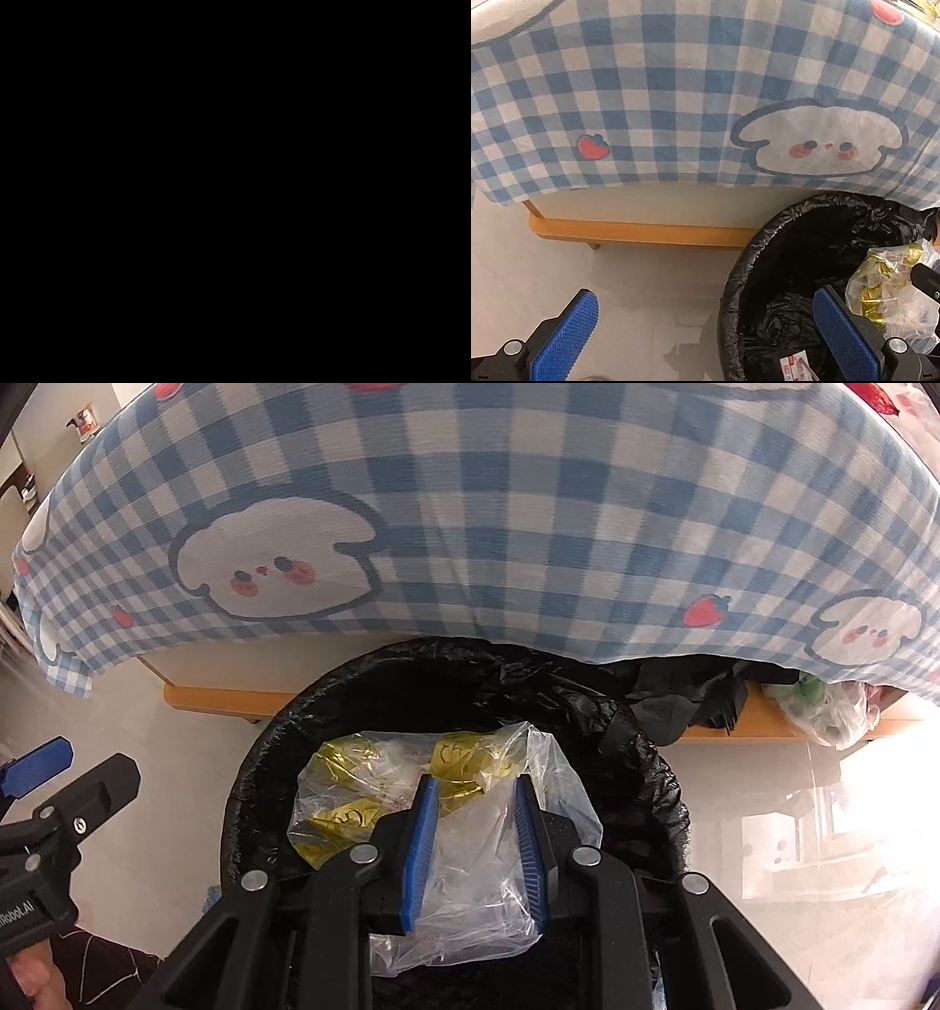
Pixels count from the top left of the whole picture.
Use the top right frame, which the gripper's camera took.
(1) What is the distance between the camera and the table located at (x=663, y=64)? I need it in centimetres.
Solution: around 12.2 cm
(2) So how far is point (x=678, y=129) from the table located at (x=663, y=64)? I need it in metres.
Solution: around 0.046 m
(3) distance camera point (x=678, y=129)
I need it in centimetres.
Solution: around 16.0 cm
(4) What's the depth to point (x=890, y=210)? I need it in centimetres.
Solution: around 25.5 cm
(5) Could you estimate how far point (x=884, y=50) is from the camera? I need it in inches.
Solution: around 4.0 in
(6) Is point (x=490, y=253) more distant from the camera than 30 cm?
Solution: yep
